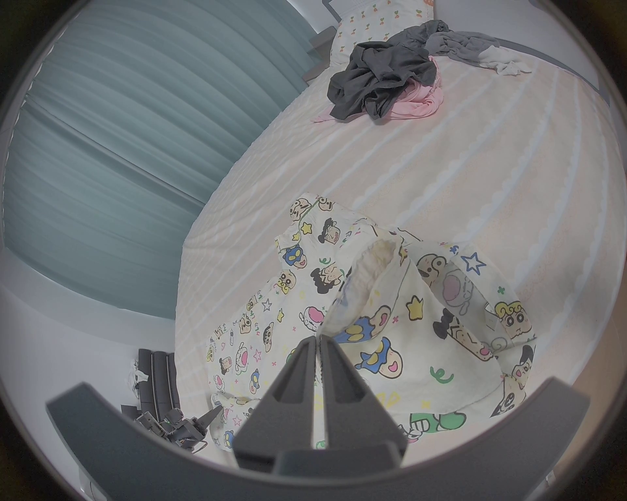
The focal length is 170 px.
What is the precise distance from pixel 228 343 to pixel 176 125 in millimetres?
1376

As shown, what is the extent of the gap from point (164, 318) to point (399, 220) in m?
2.584

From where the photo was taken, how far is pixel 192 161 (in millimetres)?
998

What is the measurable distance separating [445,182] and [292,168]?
0.385 metres

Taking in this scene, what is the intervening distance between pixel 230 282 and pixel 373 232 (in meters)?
0.407

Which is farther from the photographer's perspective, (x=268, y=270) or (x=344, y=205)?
(x=268, y=270)

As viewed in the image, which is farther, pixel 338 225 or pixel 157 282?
pixel 157 282

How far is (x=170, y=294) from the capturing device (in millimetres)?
1587

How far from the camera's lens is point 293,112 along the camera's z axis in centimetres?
71.1

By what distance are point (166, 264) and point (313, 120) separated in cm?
183.3

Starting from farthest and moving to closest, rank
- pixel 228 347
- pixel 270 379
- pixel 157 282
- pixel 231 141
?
1. pixel 157 282
2. pixel 231 141
3. pixel 228 347
4. pixel 270 379

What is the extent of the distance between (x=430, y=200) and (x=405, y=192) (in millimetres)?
40

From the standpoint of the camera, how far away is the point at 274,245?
0.370 meters

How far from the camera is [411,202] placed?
215mm

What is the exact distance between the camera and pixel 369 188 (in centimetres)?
26.9

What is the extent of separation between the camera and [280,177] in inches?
18.71

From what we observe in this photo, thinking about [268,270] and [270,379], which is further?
[268,270]

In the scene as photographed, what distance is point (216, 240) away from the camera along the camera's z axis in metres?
0.622

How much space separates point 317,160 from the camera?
0.394 m

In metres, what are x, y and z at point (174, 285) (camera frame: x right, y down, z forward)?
(-1.564, 0.402, 1.562)

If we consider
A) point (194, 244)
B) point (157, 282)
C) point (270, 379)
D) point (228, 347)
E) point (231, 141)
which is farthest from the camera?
point (157, 282)

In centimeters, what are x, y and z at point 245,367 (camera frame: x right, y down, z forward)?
(-14.2, 24.5, 29.6)

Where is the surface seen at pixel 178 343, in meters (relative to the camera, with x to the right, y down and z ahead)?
(-0.631, 0.436, 0.600)
